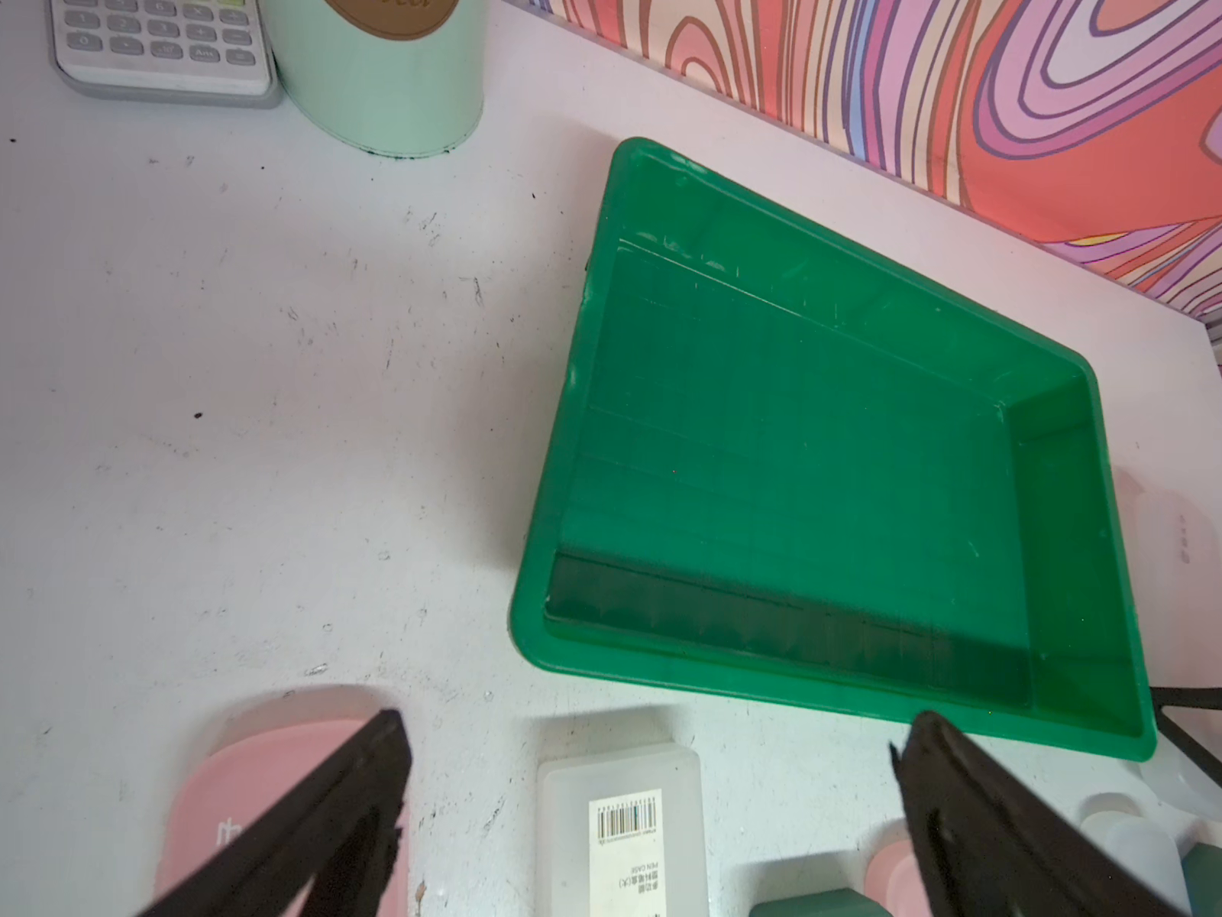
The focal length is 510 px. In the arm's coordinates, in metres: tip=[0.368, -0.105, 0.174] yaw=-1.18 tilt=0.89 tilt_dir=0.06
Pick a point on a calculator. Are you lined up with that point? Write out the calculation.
Calculator: pixel (128, 49)
Spot straight below the gripper: (522, 689)
Error right in the picture: about -0.201 m
Error up in the picture: about 0.255 m
Picture right, in the arm's axes = (cos(yaw), sin(yaw)) = (cos(-1.18), sin(-1.18)) = (0.381, -0.925)
Picture up, in the arm's axes = (-sin(yaw), cos(yaw)) = (0.925, 0.381)
Move = error right * picture right + error up * picture up = -0.201 * (0.381, -0.925) + 0.255 * (0.925, 0.381) = (0.159, 0.283) m
Goal = tip + move = (0.368, -0.105) + (0.159, 0.283) = (0.527, 0.178) m
Distance to move = sqrt(0.159^2 + 0.283^2) = 0.325 m
Lined up (within 0.02 m)? 0.325 >= 0.02, so no
